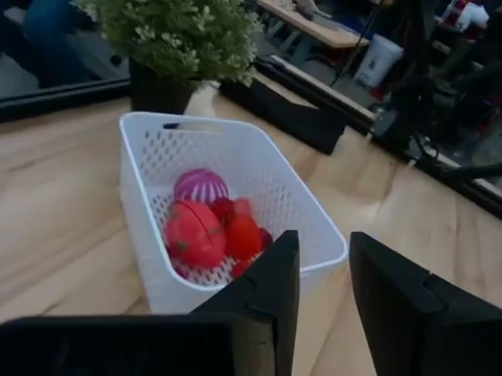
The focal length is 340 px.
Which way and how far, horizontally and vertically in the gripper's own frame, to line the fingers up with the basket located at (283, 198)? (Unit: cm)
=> left: 2.1 cm and down: 6.7 cm
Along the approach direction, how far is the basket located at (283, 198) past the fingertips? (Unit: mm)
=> around 220 mm
